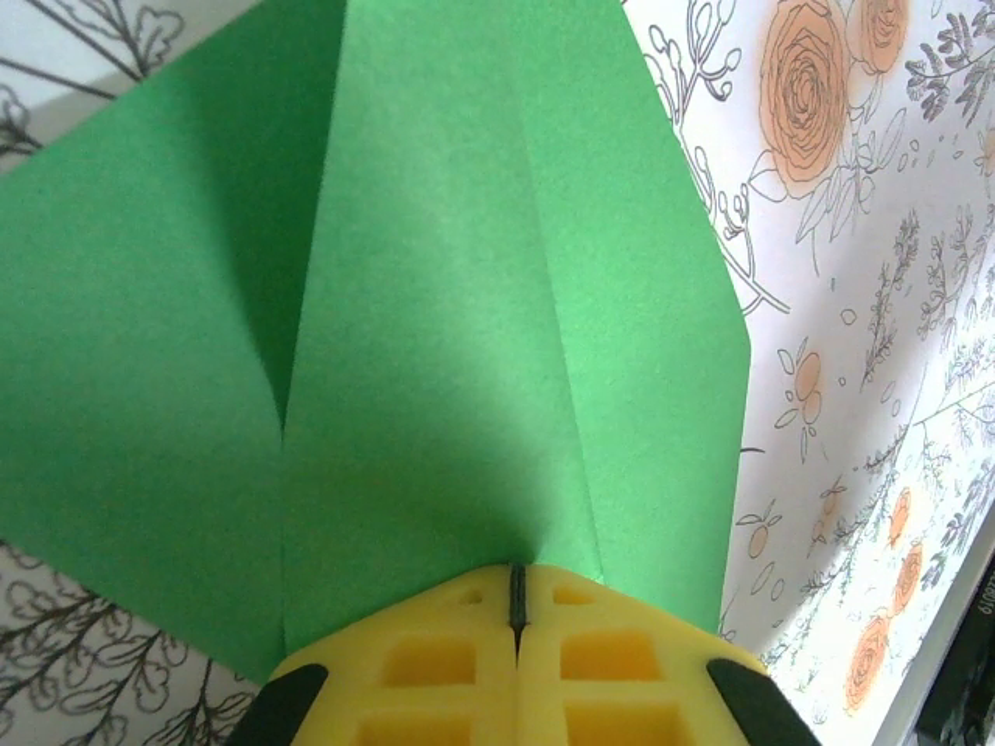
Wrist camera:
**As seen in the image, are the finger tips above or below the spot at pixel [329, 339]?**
Below

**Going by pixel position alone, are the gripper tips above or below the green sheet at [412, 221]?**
Below

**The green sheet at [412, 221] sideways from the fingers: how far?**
Left by 0.012 meters

